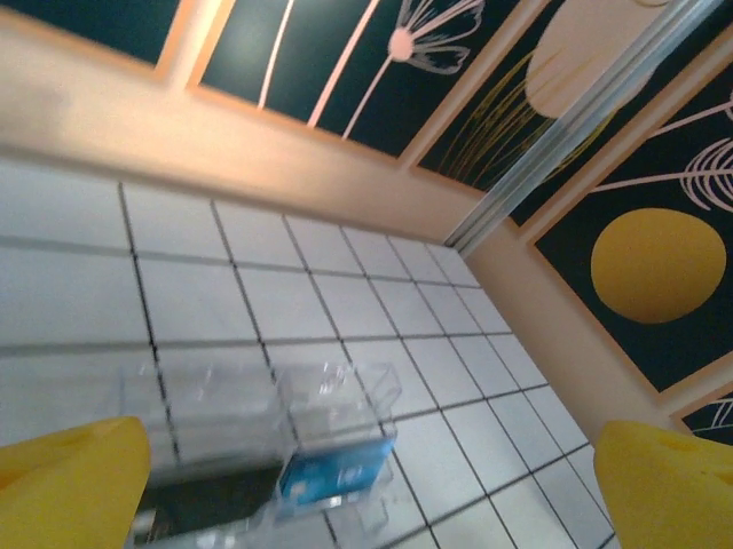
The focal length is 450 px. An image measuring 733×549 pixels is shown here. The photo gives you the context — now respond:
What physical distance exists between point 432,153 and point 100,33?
454 mm

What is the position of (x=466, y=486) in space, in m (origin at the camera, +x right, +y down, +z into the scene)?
(0.104, 0.214, 0.459)

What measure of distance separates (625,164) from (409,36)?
1.415 ft

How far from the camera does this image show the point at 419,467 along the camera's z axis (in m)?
0.439

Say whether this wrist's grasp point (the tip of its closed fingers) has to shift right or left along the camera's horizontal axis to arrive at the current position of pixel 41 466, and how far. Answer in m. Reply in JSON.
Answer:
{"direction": "left", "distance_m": 0.052}

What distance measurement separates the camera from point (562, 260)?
781 millimetres

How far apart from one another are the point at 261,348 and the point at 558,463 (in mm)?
423

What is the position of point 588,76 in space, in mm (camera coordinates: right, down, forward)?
(355, -320, 713)

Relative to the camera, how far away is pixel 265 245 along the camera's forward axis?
0.532 meters

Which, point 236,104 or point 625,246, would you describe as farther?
point 625,246

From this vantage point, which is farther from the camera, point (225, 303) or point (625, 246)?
point (625, 246)

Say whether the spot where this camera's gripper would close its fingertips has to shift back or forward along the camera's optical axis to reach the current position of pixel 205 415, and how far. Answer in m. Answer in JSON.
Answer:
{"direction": "forward", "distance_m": 0.251}

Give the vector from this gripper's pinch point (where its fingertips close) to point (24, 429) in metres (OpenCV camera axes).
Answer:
(-0.207, 0.058, 0.178)

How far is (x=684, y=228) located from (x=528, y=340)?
29.5 cm

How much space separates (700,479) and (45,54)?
50.0cm

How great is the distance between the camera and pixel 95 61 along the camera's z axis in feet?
1.315

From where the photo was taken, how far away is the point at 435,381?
0.549 metres

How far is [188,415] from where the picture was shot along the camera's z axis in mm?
337

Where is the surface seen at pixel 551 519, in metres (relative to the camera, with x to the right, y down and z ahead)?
(0.209, 0.272, 0.501)

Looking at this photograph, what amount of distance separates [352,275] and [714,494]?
54.0 cm

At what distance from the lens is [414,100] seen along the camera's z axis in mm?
598

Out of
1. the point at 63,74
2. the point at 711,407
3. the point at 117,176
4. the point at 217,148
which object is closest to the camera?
the point at 63,74

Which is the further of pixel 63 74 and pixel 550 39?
pixel 550 39

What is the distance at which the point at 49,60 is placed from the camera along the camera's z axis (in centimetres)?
38.5

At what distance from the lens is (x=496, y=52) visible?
0.596m

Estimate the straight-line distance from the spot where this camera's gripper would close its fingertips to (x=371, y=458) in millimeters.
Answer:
253

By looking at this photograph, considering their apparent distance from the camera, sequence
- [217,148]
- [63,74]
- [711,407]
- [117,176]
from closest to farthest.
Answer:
[63,74] → [117,176] → [217,148] → [711,407]
